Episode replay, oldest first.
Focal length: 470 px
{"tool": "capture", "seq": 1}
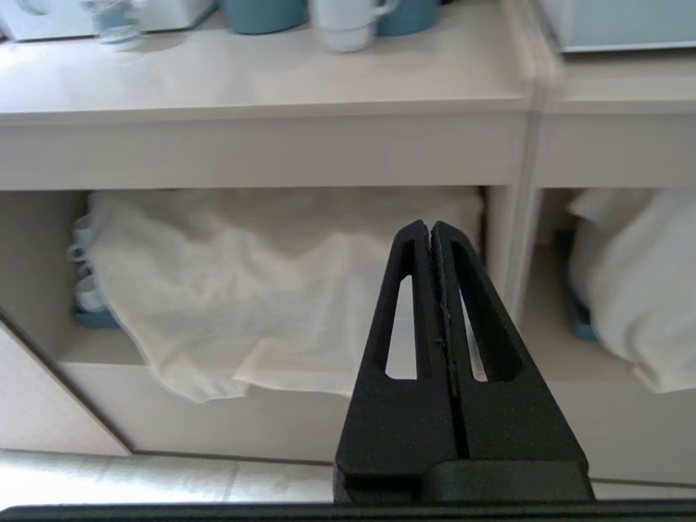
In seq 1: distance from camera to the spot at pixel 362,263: 75.7 centimeters
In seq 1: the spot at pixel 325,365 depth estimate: 82.3 centimeters
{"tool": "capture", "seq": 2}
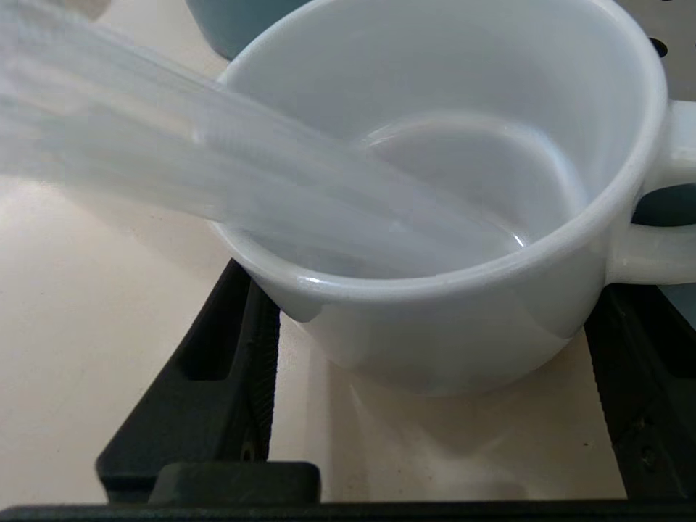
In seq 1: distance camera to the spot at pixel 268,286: 81.7 centimeters
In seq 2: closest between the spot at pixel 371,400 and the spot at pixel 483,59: The spot at pixel 483,59
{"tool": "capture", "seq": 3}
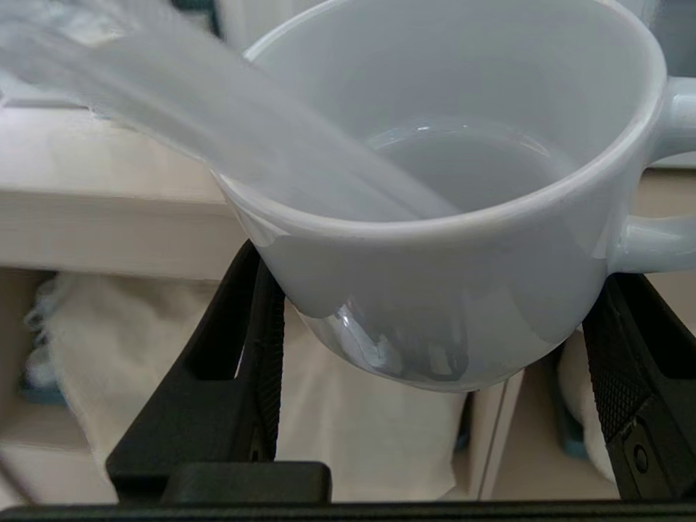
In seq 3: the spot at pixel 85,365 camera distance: 81.4 centimeters
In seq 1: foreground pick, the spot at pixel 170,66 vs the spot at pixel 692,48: The spot at pixel 692,48
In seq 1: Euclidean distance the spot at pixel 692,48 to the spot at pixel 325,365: 67.5 centimeters
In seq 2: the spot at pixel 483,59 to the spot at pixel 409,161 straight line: 3.1 centimeters
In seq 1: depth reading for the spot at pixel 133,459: 120.1 centimeters
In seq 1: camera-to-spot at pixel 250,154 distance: 53.5 centimeters
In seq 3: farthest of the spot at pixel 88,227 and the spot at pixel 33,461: The spot at pixel 33,461
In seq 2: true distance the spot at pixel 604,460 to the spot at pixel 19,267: 22.2 centimeters
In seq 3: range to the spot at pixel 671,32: 58.7 centimeters
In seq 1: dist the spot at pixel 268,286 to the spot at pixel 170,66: 36.4 centimeters
